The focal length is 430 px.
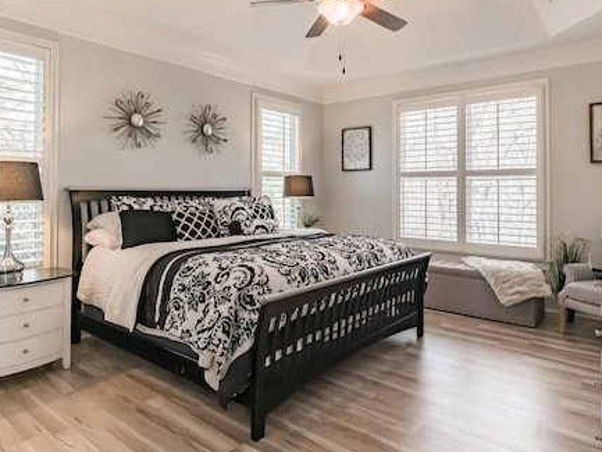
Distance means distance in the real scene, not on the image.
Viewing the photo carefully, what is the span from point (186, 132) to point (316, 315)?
283 cm

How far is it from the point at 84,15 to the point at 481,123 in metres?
4.33

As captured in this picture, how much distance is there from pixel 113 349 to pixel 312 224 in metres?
3.09

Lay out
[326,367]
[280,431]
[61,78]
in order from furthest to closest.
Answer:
1. [61,78]
2. [326,367]
3. [280,431]

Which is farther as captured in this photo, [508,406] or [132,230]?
[132,230]

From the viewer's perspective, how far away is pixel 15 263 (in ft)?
10.1

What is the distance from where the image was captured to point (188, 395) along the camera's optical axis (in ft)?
9.39

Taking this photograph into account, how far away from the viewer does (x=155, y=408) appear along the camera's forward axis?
270 centimetres

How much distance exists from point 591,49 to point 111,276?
504 cm

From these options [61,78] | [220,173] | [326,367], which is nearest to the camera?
[326,367]

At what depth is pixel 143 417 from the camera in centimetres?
257

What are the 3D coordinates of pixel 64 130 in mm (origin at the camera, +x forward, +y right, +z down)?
(3682, -2042, -833)

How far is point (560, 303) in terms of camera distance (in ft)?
13.1

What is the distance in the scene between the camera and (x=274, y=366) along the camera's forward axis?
8.15 ft

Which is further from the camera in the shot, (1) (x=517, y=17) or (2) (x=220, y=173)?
(2) (x=220, y=173)

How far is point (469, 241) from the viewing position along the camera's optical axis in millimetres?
5197

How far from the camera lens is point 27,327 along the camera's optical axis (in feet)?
9.84

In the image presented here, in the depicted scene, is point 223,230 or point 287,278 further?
point 223,230

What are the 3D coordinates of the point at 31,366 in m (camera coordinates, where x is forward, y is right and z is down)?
(3.03, -1.88, 0.98)

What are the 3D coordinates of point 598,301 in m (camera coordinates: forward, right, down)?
(3.68, 2.56, 0.64)

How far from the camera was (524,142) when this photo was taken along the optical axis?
15.7ft

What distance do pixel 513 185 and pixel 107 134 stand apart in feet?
14.3

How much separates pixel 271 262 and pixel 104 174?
2205 mm
